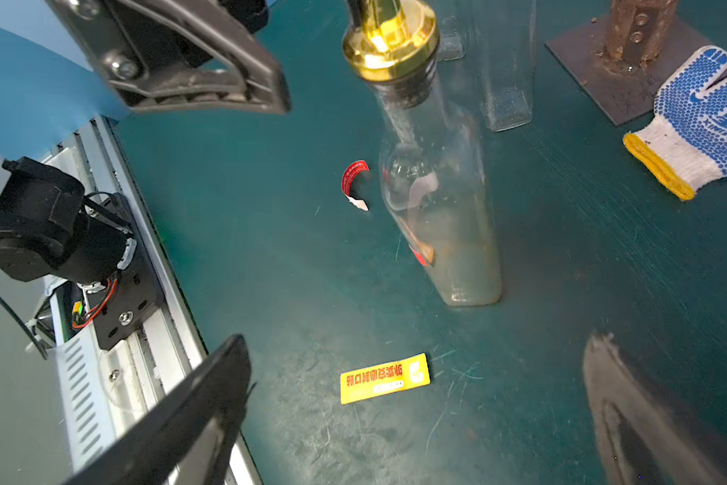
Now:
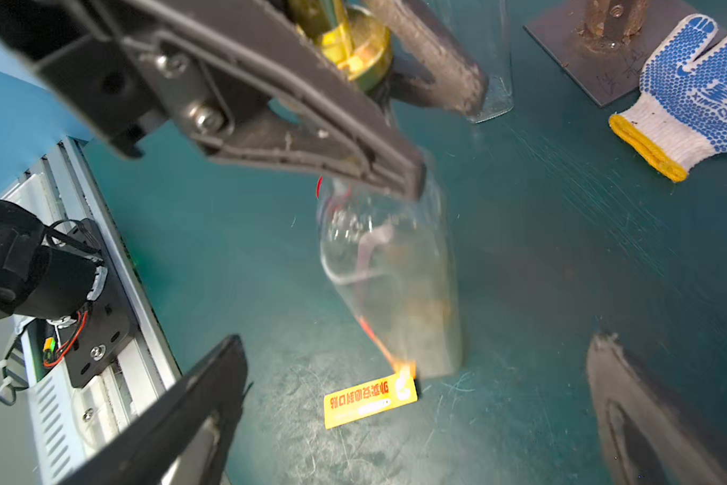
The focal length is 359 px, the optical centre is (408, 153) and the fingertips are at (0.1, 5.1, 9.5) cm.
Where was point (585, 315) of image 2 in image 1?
[591, 315]
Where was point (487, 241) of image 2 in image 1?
[502, 242]
